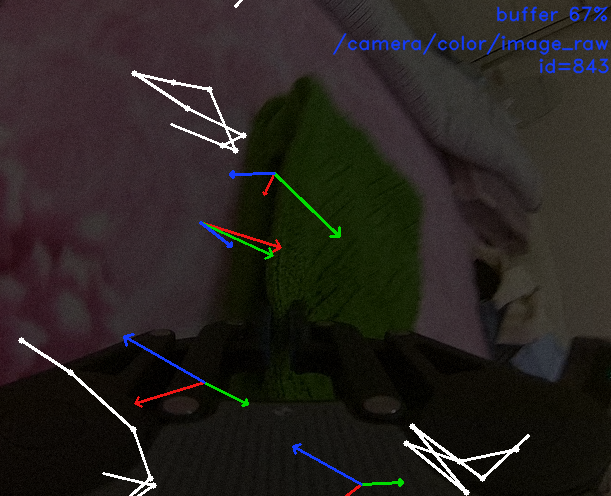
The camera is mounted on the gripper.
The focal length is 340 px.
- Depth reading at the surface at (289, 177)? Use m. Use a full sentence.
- In this image, the depth of the surface at (289, 177) is roughly 0.200 m.
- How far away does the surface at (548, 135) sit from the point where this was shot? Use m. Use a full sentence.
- The camera is separated from the surface at (548, 135) by 1.543 m.
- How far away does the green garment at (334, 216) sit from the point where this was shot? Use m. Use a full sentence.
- The distance from the camera to the green garment at (334, 216) is 0.223 m.
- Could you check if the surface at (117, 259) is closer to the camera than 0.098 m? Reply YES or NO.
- NO.
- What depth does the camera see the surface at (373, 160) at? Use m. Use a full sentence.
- From the lens, the surface at (373, 160) is about 0.297 m away.
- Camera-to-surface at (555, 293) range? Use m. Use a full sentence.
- By my estimate, the surface at (555, 293) is 1.092 m from the camera.
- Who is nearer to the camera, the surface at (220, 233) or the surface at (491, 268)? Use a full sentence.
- Looking at the surface at (220, 233) and the surface at (491, 268), what sits nearer the lens is the surface at (220, 233).
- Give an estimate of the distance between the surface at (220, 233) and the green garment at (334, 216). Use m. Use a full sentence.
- The distance from the surface at (220, 233) to the green garment at (334, 216) is 0.074 m.
